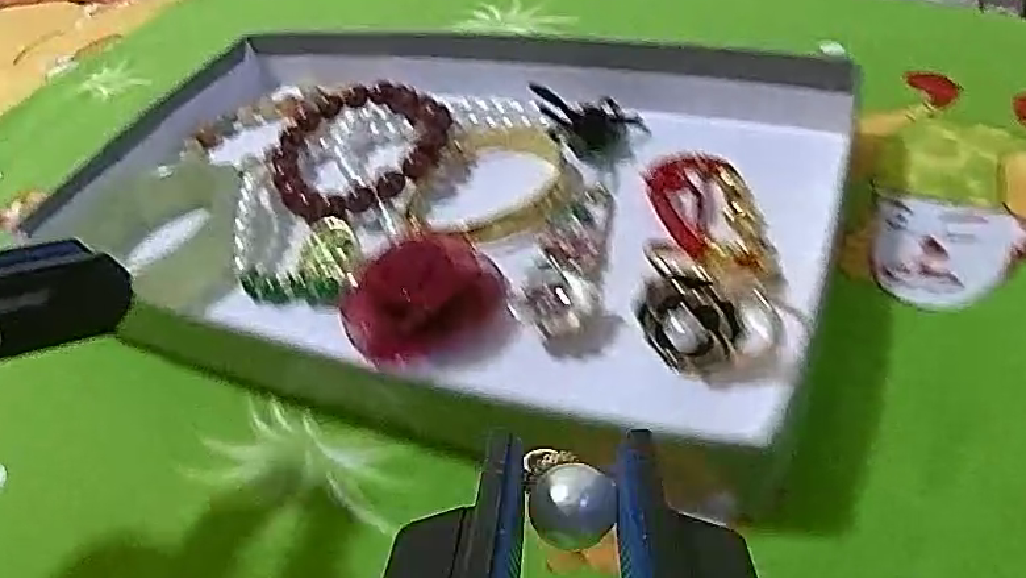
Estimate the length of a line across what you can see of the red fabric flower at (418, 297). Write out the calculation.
Physical size ~ 3.7 cm
Endpoints: (385, 248), (454, 350)
Size in the image = sqrt((454 - 385)**2 + (350 - 248)**2) = 123 px
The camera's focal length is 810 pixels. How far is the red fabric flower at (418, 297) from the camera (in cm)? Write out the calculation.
Depth = focal length * physical size / size in the image = 810 * 3.7 / 123 = 24.4 cm
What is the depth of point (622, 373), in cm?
21.9
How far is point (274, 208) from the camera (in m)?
0.293
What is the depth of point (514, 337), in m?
0.235
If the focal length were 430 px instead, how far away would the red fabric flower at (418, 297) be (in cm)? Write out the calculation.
Depth = focal length * physical size / size in the image = 430 * 3.7 / 123 = 12.9 cm
